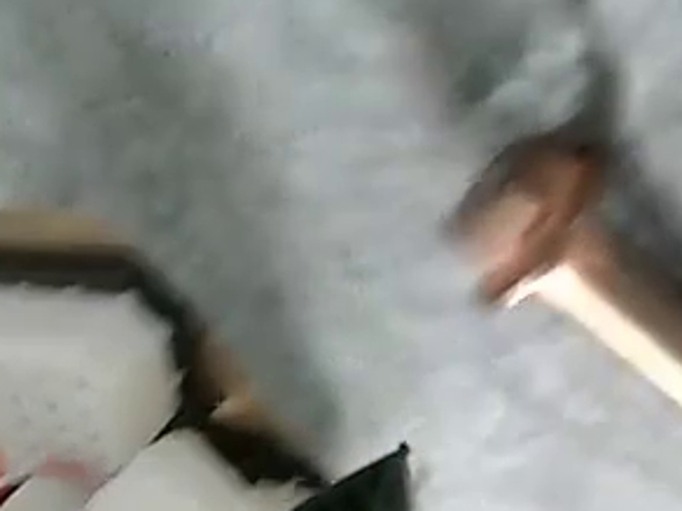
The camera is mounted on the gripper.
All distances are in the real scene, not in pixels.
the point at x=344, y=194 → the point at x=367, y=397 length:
5 cm.
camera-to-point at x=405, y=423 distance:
17 cm.
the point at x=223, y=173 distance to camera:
16 cm.
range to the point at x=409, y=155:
13 cm.
